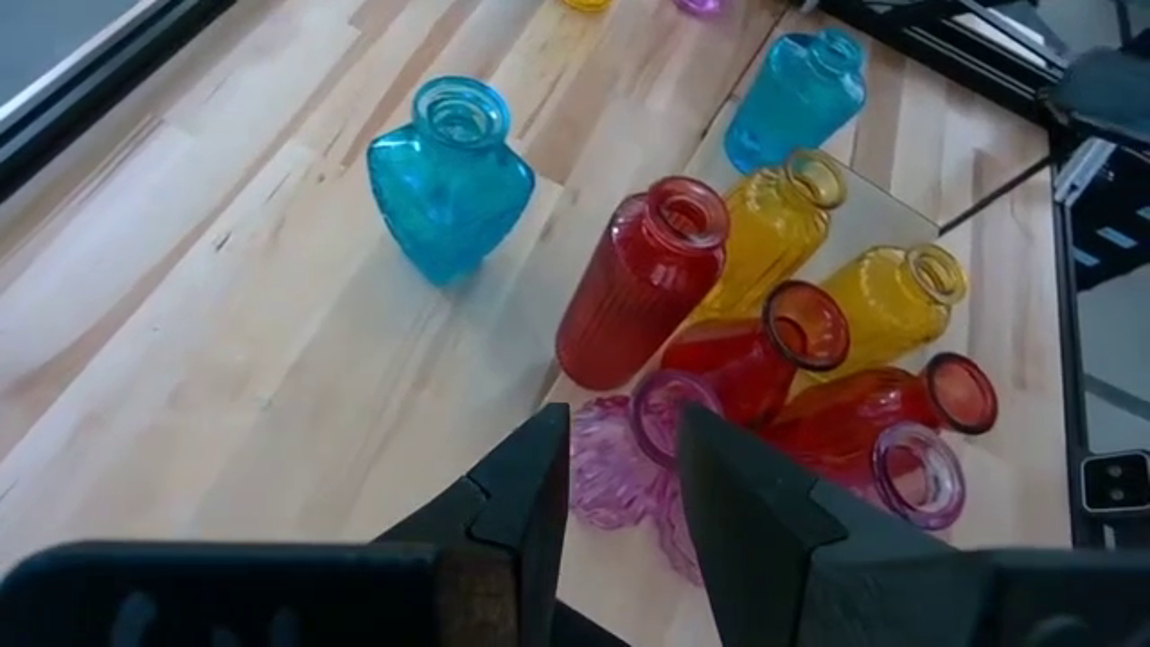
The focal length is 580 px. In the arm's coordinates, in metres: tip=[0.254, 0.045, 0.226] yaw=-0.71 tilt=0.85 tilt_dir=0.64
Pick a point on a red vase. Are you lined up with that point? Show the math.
Red vase: at (653, 272)
Where the gripper would land if lowered vertically: (491, 559)
Error right in the image ≈ 0.043 m
Error up in the image ≈ 0.097 m
Image right, in the arm's axes = (cos(yaw), sin(yaw)) = (cos(-0.71), sin(-0.71)) = (0.758, -0.652)
Image up, in the arm's axes = (-sin(yaw), cos(yaw)) = (0.652, 0.758)
Move = error right × image right + error up × image up = 0.043 × (0.758, -0.652) + 0.097 × (0.652, 0.758) = (0.096, 0.045) m
Target = tip + move = (0.254, 0.045) + (0.096, 0.045) = (0.350, 0.090) m
Length of the move = √(0.096² + 0.045²) = 0.106 m
Lined up (within 0.02 m)? 0.106 ≥ 0.02, so no
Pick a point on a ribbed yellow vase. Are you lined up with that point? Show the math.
Ribbed yellow vase: at (895, 288)
Where the gripper would land if lowered vertically: (491, 559)
Error right in the image ≈ 0.187 m
Error up in the image ≈ 0.124 m
Image right, in the arm's axes = (cos(yaw), sin(yaw)) = (cos(-0.71), sin(-0.71)) = (0.758, -0.652)
Image up, in the arm's axes = (-sin(yaw), cos(yaw)) = (0.652, 0.758)
Move = error right × image right + error up × image up = 0.187 × (0.758, -0.652) + 0.124 × (0.652, 0.758) = (0.223, -0.028) m
Target = tip + move = (0.254, 0.045) + (0.223, -0.028) = (0.477, 0.017) m
Length of the move = √(0.223² + (-0.028)²) = 0.225 m
Lined up (within 0.02 m)? 0.225 ≥ 0.02, so no
